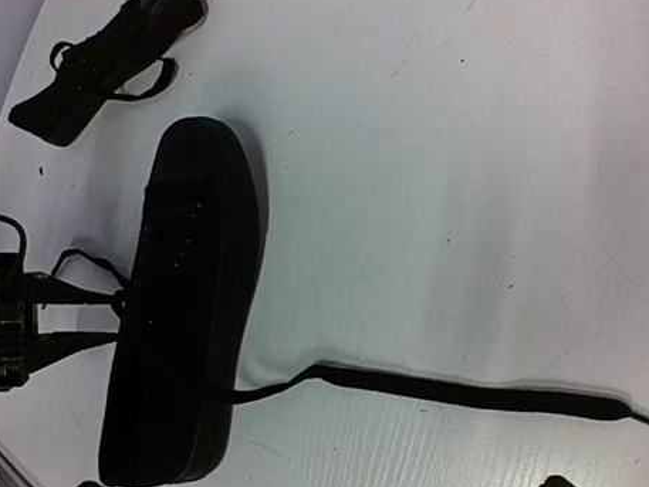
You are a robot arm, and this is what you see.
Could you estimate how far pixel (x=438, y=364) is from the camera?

About 9.6 in from the camera.

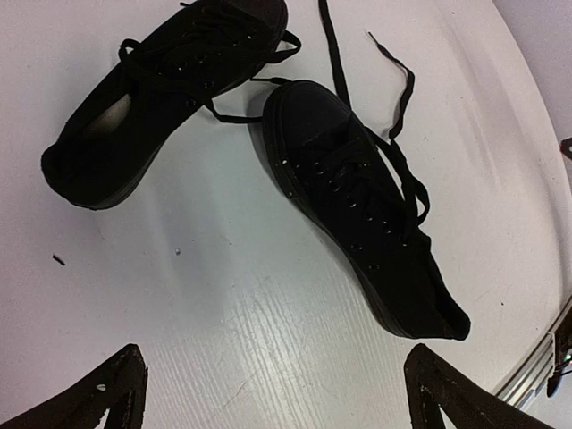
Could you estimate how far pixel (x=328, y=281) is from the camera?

About 9.8 in from the camera.

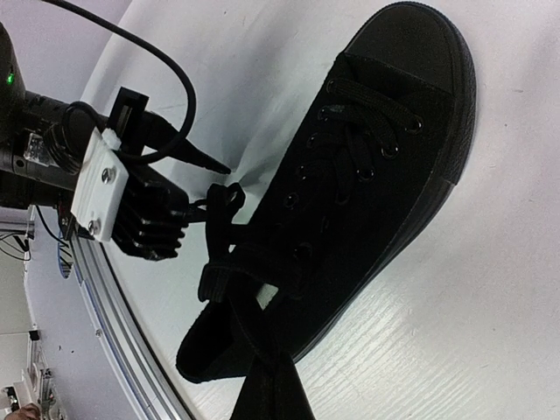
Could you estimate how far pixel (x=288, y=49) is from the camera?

About 8.7 in from the camera.

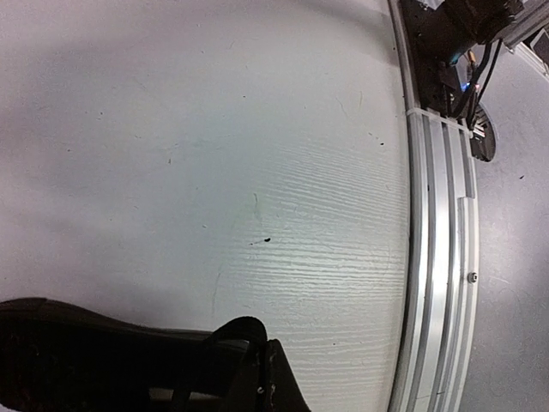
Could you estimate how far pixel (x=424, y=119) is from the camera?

About 10.8 in from the camera.

